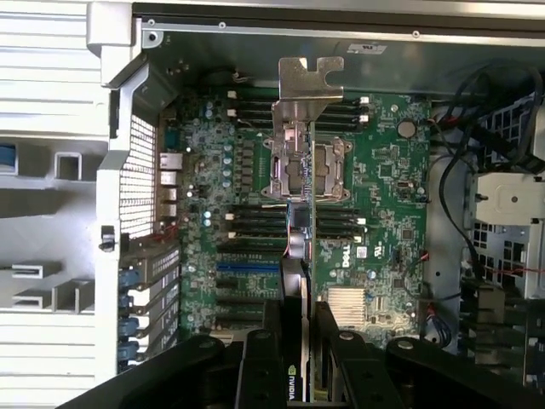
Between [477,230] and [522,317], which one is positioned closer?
[522,317]

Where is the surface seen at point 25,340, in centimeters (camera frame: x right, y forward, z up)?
(-30.9, 41.5, -16.5)

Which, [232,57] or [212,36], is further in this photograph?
[232,57]

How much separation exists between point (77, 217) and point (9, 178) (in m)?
0.092

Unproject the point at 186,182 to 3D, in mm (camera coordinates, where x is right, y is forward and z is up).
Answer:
(-98, 384, 29)

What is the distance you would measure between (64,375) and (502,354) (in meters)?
0.498

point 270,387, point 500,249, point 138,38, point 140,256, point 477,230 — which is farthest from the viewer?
point 477,230

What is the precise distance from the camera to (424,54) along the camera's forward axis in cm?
27.0

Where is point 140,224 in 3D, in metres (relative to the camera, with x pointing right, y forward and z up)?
(-0.122, 0.310, -0.015)

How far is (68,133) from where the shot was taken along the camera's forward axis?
0.405 meters

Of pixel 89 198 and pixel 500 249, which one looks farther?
pixel 89 198

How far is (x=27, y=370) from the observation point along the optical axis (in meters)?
0.417

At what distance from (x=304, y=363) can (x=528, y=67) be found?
0.306 metres

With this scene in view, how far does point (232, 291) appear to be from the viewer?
0.392m

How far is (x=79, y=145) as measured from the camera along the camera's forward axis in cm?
40.0

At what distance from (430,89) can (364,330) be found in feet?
0.936

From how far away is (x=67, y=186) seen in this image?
0.402m

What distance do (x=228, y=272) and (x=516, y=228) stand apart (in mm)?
301

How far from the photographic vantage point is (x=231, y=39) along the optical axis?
0.250m

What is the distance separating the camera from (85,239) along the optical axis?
406 mm

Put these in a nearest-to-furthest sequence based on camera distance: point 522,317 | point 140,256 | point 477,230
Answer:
point 140,256, point 522,317, point 477,230

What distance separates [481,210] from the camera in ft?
1.024

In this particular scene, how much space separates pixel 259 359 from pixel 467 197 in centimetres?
39.0
